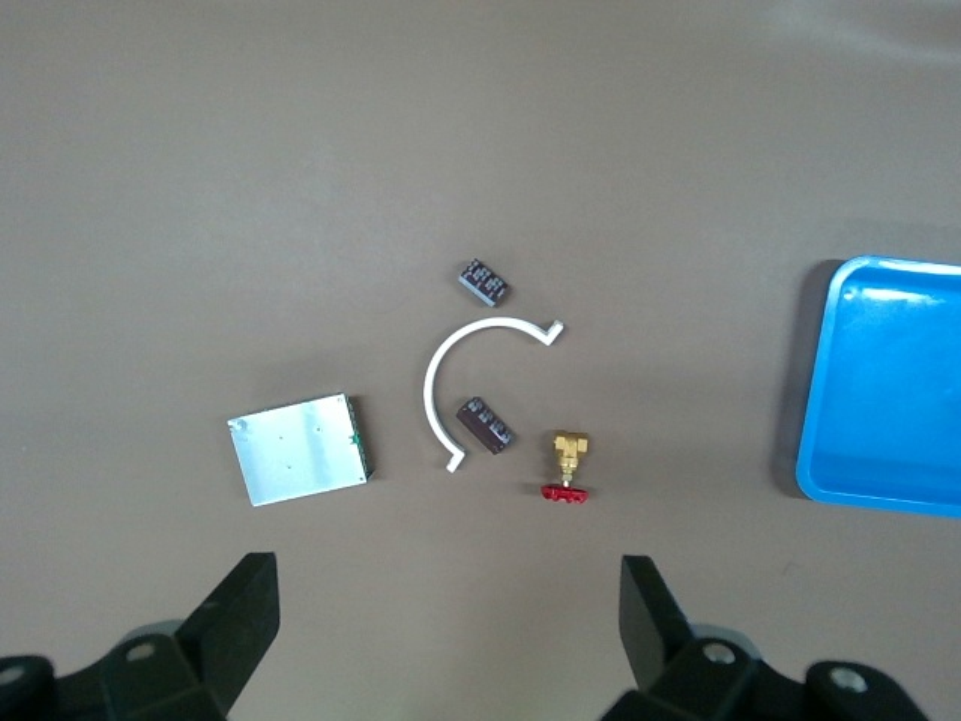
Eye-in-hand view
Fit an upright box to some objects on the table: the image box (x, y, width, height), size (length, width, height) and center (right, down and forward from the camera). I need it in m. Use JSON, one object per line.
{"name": "white curved plastic part", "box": [423, 317, 142, 156], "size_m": [0.195, 0.092, 0.025], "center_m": [-0.007, 0.015, 0.631]}
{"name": "brass valve", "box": [554, 431, 35, 56], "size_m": [0.055, 0.033, 0.029], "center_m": [0.098, 0.106, 0.636]}

